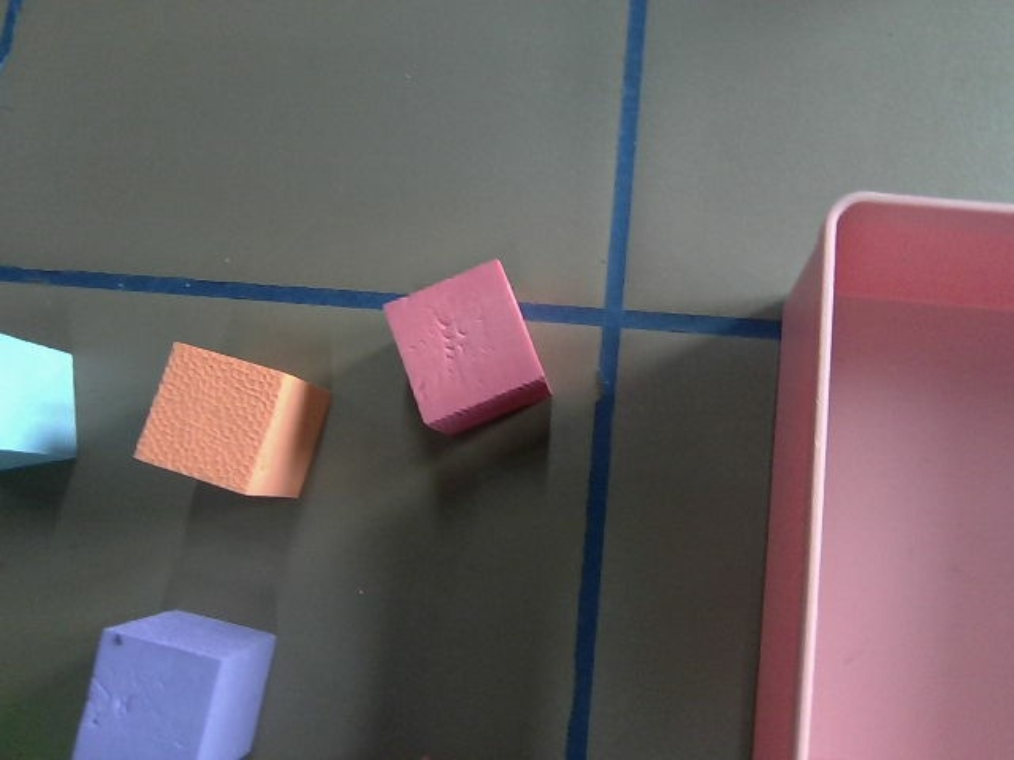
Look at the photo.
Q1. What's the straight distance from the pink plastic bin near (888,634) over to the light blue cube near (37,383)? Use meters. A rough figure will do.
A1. It's about 0.46m.

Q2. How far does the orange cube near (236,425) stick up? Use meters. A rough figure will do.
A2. Its top is 0.06m up.

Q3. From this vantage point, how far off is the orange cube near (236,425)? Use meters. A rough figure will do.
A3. About 0.35m.

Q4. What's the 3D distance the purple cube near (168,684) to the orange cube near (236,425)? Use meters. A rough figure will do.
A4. Around 0.12m.

